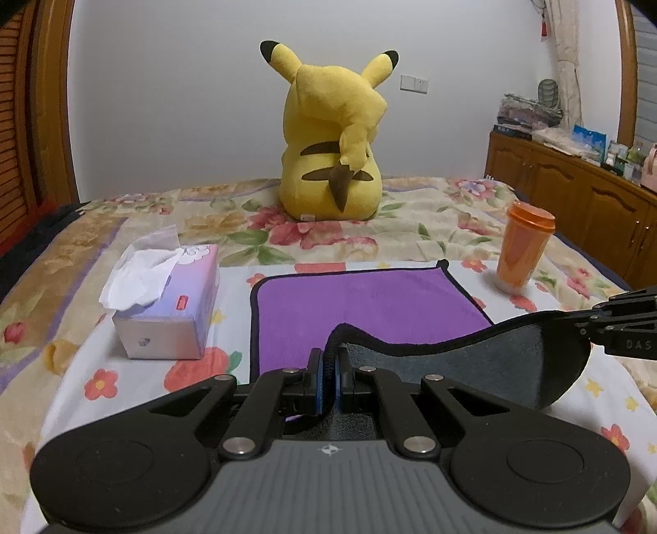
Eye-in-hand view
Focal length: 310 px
the wooden cabinet seen at x=575, y=193 distance from lens: 42.4 in.
d(the grey underside seen at x=493, y=366, the yellow plush toy seen at x=333, y=140): 21.5 in.
camera depth of the orange tumbler seen at x=522, y=251: 15.2 in.
the yellow plush toy seen at x=333, y=140 depth value: 23.1 in.
the grey underside seen at x=493, y=366 distance from viewpoint: 7.6 in.
depth reading for the purple towel seen at x=361, y=304: 14.8 in.
